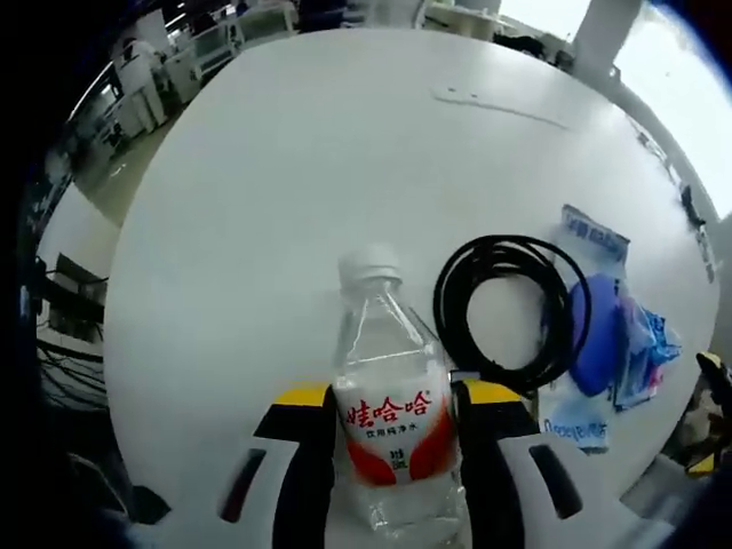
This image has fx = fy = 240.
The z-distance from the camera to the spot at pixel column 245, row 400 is 12.6 centimetres.
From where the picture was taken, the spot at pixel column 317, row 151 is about 19.8 centimetres away.
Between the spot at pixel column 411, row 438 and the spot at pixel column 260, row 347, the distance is 11.2 centimetres.
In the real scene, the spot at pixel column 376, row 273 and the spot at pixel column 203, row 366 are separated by 14.6 centimetres, point to point.
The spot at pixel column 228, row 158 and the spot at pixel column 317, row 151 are 10.7 centimetres apart.
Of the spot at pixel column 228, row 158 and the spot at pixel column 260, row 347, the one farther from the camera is the spot at pixel column 228, row 158.
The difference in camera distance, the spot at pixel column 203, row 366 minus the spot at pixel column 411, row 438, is 4.9 centimetres.
